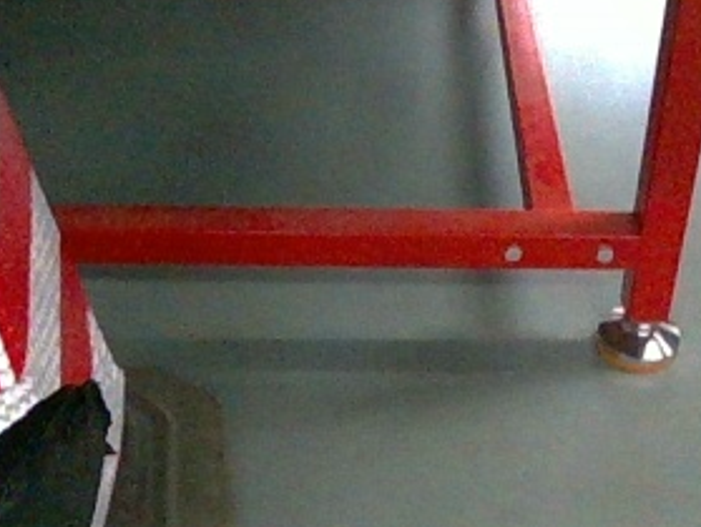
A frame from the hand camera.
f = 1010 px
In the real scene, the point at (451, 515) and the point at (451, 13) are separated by 104 cm, point to point.
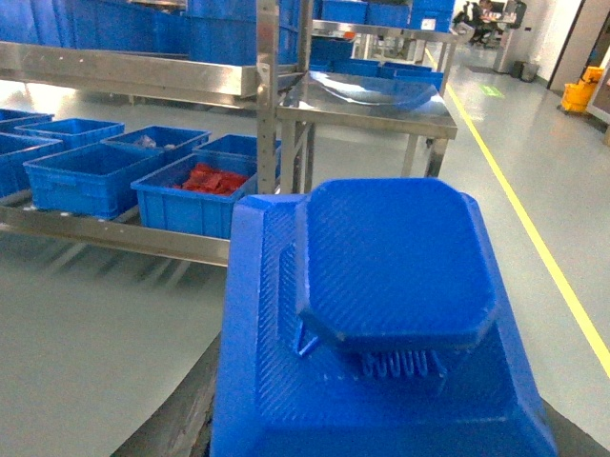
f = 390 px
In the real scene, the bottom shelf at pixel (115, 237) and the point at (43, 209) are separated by 31 cm, point to point.
